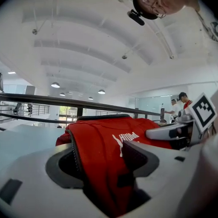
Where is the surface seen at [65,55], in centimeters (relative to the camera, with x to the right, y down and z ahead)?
(-241.7, -307.7, 252.6)

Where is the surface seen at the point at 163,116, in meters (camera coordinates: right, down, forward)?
(2.347, 0.302, 2.353)

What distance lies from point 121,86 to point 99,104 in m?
4.587

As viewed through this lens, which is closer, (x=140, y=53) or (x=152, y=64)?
(x=140, y=53)

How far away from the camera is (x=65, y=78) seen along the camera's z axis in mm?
4448

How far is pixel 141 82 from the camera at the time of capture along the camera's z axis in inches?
137.47

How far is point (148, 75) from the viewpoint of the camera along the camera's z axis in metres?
3.102

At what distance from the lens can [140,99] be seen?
549.7cm

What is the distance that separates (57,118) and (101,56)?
306.09 inches

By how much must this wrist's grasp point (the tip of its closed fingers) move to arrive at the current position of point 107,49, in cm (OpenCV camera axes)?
(-3.3, -296.2, 233.8)

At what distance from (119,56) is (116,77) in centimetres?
206.2

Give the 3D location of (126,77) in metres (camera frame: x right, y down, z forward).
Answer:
(1.304, -2.316, 4.454)

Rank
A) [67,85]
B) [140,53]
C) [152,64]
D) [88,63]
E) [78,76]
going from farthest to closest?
[67,85], [78,76], [88,63], [152,64], [140,53]

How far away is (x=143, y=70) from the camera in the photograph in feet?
10.842

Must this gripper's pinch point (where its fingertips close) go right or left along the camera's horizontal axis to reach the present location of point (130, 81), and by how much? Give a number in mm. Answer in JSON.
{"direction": "right", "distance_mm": 1500}

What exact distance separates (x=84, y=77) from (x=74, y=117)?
496.5 centimetres

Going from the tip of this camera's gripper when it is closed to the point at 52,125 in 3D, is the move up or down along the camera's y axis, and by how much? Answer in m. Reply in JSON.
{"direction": "down", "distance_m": 1.878}

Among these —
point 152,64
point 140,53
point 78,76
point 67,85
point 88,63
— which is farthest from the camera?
point 67,85

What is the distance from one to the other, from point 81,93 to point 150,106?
22.365ft

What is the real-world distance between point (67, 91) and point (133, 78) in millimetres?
6484

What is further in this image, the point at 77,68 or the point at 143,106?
the point at 143,106

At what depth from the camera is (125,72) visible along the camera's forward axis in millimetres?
4219

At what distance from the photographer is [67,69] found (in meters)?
3.651

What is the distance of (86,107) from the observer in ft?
2.265

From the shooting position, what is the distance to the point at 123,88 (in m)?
4.726

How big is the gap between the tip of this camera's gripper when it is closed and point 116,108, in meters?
0.826

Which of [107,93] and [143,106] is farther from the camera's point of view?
[107,93]
